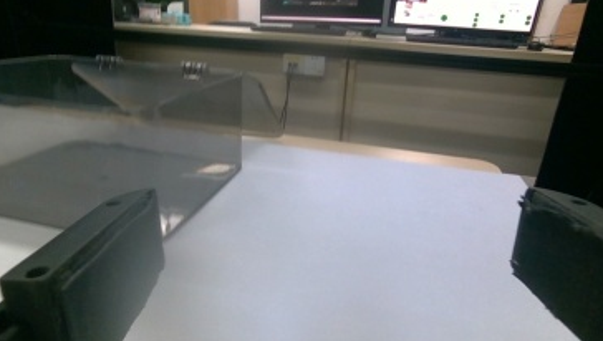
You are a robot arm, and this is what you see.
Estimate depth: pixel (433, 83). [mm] Approximately 1429 millimetres.
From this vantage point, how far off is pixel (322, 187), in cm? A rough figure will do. About 35 centimetres.
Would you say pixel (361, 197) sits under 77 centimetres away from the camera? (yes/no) Yes
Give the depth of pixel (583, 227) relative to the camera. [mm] The camera is 67 millimetres from pixel (583, 227).
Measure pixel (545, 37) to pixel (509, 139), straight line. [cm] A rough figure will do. Roughly 54 centimetres.
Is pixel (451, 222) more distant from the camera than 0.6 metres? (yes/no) No
